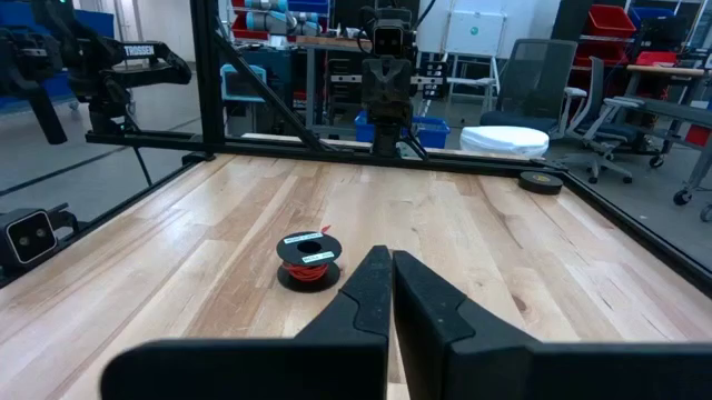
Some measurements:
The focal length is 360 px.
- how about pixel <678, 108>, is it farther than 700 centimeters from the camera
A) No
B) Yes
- A
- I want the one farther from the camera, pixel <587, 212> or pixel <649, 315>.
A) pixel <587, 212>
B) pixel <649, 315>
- A
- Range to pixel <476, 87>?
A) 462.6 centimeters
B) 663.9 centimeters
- A
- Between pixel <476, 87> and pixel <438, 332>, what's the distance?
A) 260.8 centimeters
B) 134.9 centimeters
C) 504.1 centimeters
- C
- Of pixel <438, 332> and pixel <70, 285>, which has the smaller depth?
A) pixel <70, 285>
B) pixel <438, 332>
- B
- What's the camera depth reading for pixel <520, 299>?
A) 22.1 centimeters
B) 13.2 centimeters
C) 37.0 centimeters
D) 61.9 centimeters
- C
